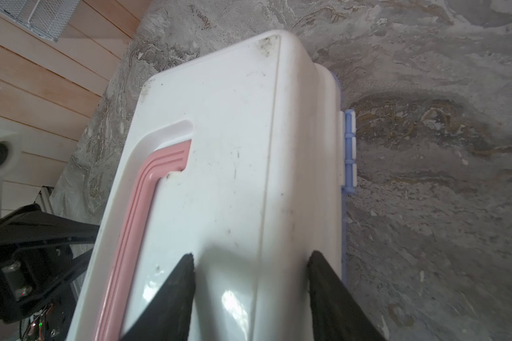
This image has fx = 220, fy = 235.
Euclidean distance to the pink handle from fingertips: 73 millimeters
